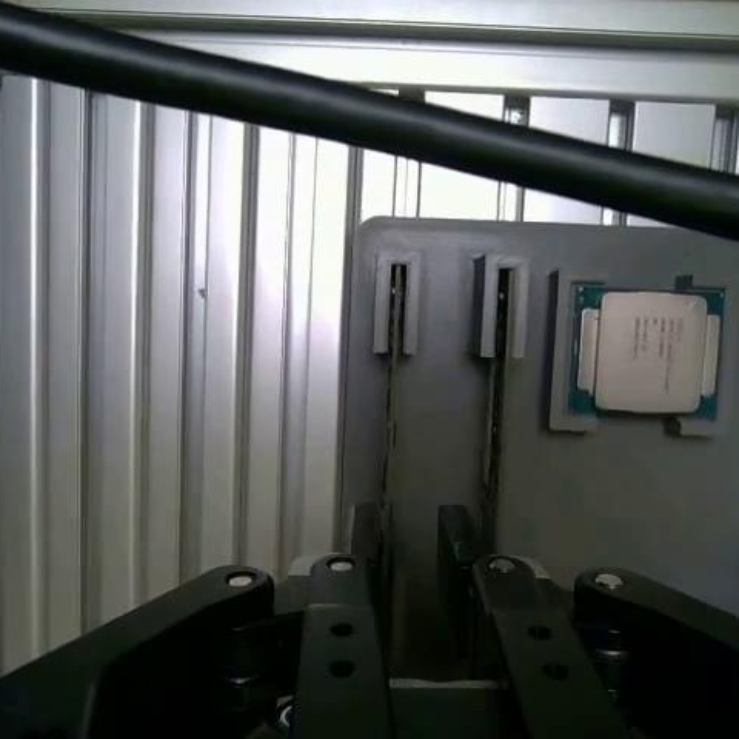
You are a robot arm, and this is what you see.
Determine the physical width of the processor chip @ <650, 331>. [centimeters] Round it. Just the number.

4

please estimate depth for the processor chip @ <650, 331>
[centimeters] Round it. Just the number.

21

